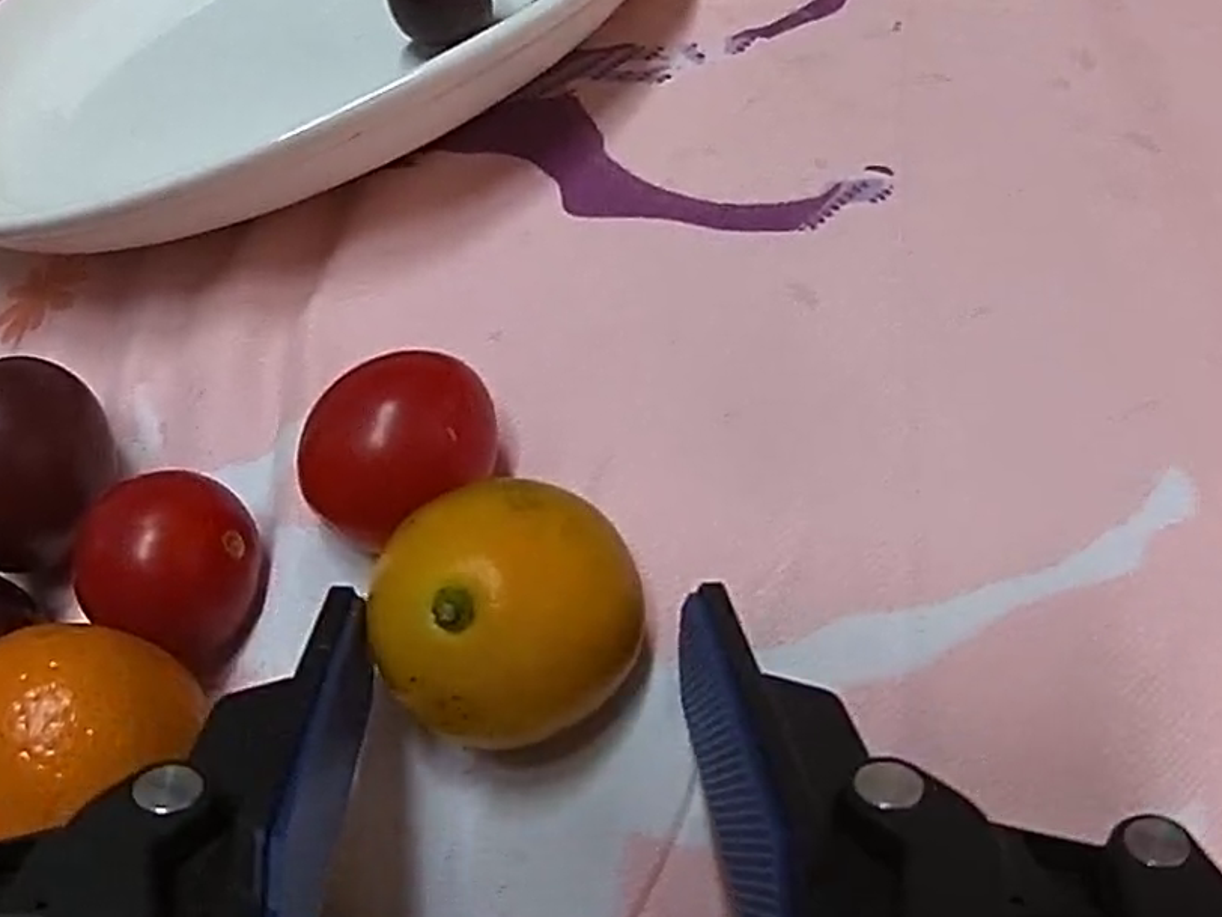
(1) Need depth of the red cherry tomato at (405, 431) from the camera. Measure in centimetres. Number only.
Solution: 13.5
(2) what depth is the yellow fruit at (506, 601) at
Measure in centimetres. Number only.
Solution: 10.9
(3) Would the yellow fruit at (506, 601) go between two walls 1.7 cm apart? Write 1 for yes and 0 for no.
Solution: 0
